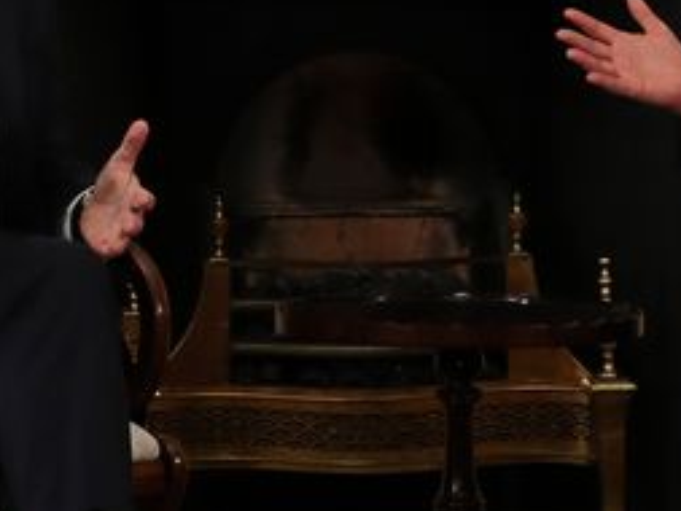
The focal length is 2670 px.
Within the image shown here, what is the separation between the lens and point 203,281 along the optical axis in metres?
4.92

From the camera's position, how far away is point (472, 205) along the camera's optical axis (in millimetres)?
5084

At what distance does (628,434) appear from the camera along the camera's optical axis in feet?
16.4

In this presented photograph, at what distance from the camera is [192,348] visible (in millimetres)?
4833

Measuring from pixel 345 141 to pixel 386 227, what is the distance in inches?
7.6

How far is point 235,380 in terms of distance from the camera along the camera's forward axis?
487cm

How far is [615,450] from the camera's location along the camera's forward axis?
474 cm

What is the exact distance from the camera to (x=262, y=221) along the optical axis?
198 inches

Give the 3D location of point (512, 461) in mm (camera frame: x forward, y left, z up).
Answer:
(4755, -307, -366)

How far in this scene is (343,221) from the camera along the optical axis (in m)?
4.98

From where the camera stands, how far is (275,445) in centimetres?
478

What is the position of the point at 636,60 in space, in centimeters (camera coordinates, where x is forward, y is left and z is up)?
(331, -37, 24)

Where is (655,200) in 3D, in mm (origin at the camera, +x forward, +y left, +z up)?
(4777, -565, 99)
